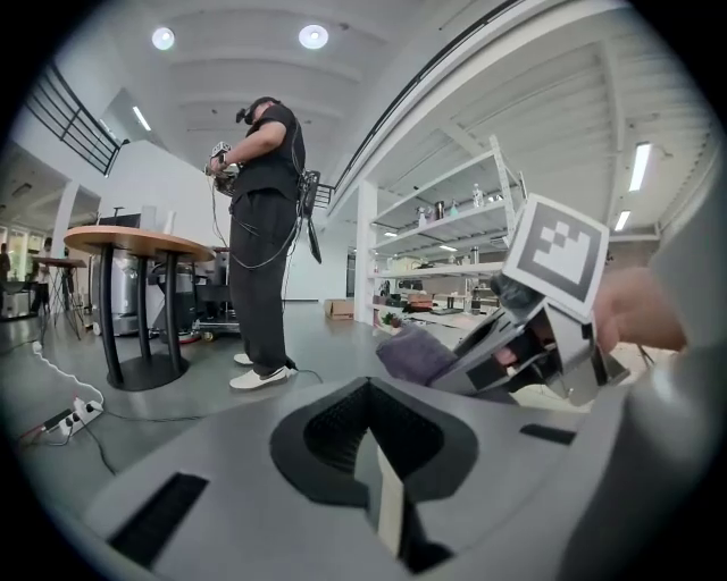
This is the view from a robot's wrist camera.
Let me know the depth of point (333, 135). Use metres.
The camera is 4.13m from point (333, 135).
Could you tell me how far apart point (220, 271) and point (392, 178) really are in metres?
About 3.12m.
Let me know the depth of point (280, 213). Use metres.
0.72m or so.
